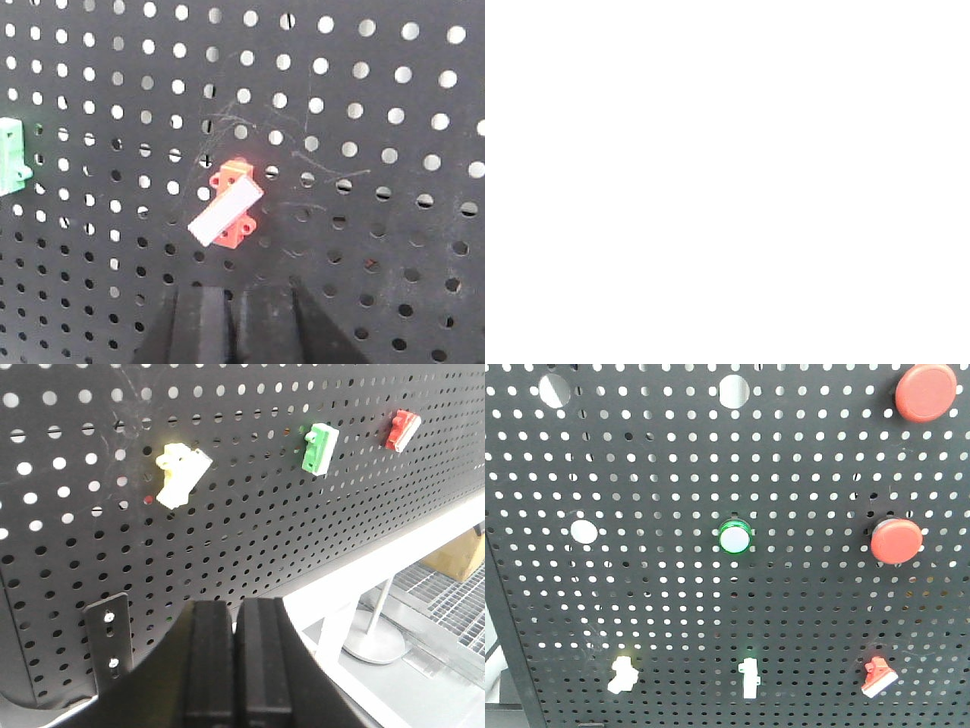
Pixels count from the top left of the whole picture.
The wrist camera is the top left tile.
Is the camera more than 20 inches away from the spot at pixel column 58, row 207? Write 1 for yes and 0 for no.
0
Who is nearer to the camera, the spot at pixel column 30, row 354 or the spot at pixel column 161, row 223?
The spot at pixel column 161, row 223.
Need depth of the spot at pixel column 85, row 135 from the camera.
11.3 inches.
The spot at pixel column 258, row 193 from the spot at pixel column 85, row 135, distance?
4.0 inches.
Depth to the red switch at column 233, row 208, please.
9.7 inches.
